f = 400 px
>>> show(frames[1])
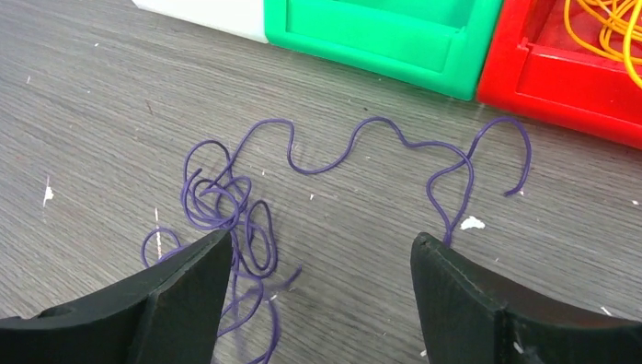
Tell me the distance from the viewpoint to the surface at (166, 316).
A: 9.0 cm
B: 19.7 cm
A
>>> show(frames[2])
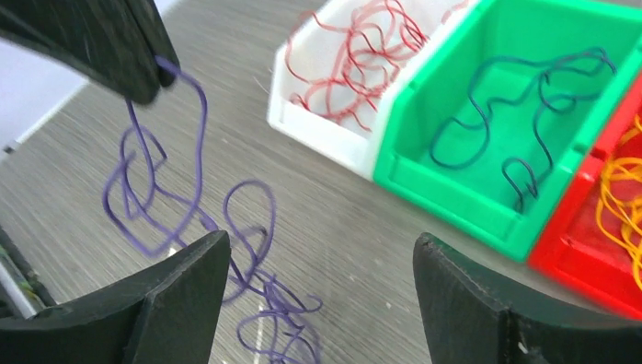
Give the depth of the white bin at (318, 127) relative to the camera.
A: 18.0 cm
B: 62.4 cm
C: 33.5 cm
C
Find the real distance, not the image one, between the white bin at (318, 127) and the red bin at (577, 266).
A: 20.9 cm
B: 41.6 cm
A
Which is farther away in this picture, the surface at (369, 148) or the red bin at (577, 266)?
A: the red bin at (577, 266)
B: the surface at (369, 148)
B
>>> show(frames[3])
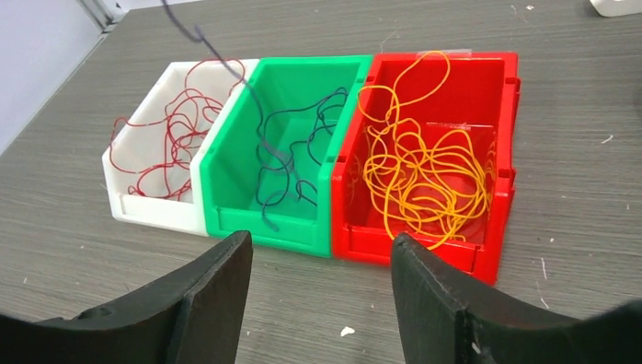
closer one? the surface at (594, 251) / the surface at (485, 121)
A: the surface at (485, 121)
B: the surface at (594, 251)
B
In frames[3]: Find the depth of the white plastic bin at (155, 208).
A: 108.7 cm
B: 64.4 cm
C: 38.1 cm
C
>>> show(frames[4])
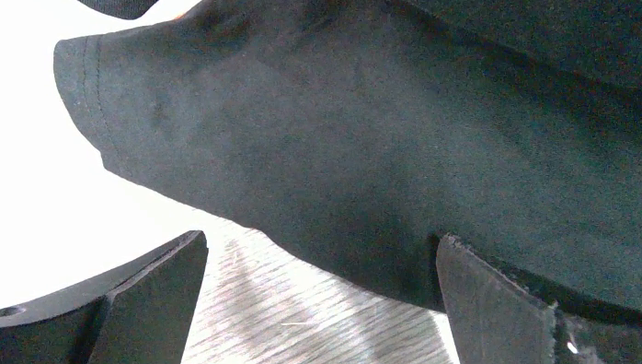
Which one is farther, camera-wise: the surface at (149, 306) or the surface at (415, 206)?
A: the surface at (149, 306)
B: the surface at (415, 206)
B
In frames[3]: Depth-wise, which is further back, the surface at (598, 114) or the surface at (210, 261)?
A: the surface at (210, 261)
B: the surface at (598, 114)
B
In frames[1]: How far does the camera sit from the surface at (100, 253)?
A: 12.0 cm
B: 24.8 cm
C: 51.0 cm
B
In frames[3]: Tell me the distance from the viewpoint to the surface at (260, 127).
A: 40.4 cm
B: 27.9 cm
A
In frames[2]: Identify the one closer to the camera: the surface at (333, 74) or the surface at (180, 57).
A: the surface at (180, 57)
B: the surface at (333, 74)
B
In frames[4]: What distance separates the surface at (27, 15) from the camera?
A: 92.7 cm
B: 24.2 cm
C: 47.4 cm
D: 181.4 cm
B
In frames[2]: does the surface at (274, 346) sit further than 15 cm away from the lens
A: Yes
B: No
A
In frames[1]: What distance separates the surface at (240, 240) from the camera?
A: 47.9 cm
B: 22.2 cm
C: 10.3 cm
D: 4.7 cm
B
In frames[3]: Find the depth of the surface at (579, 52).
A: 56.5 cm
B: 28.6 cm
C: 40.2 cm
C
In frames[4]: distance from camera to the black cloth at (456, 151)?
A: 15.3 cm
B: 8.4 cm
A
